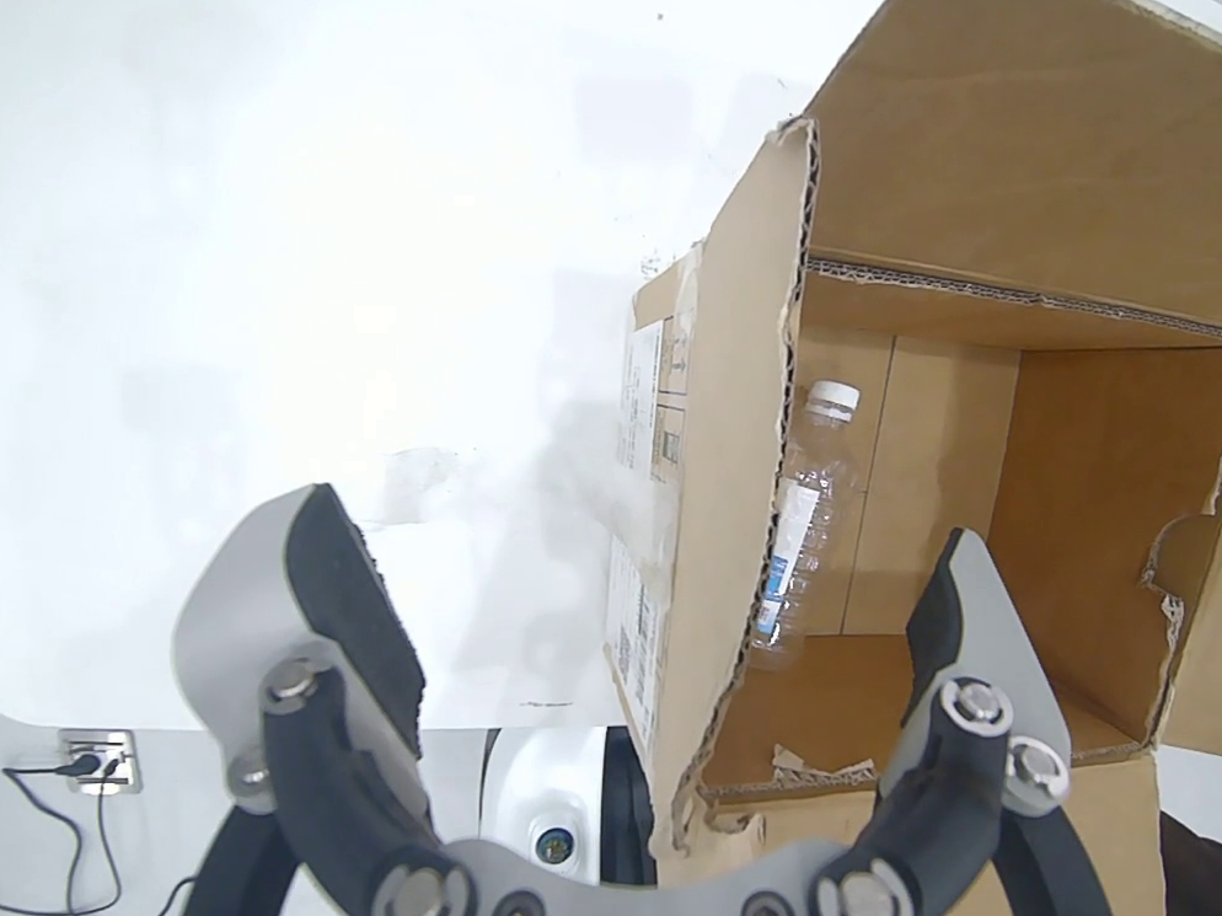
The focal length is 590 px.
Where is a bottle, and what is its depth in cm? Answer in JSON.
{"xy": [815, 475], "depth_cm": 35.2}
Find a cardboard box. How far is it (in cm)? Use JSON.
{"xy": [1045, 214], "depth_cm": 18.0}
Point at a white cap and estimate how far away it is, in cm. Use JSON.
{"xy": [832, 398], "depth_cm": 35.2}
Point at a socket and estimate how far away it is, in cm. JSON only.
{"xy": [111, 745], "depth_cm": 92.9}
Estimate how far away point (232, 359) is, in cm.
32.0
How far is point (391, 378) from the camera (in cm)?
34.2
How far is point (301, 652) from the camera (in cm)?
8.6
